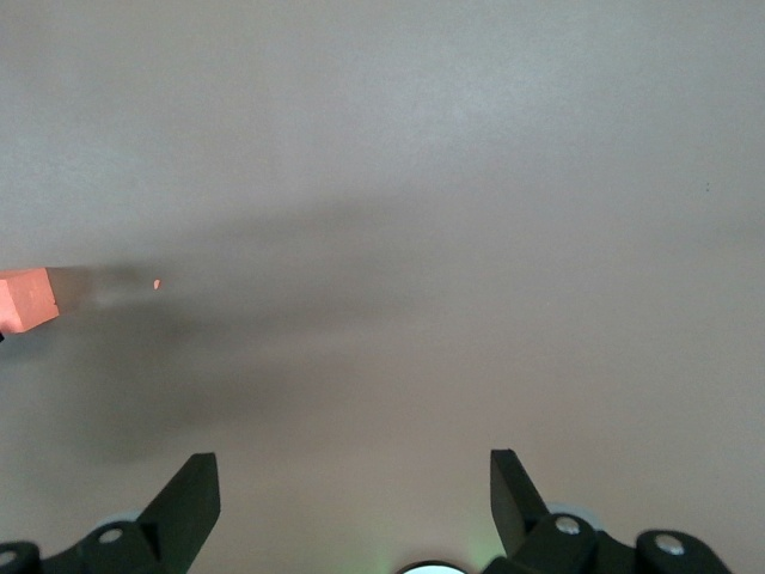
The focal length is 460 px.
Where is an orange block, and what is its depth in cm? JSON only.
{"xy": [28, 301], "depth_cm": 52.4}
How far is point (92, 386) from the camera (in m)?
0.60
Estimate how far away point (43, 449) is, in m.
0.63
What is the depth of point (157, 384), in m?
0.60
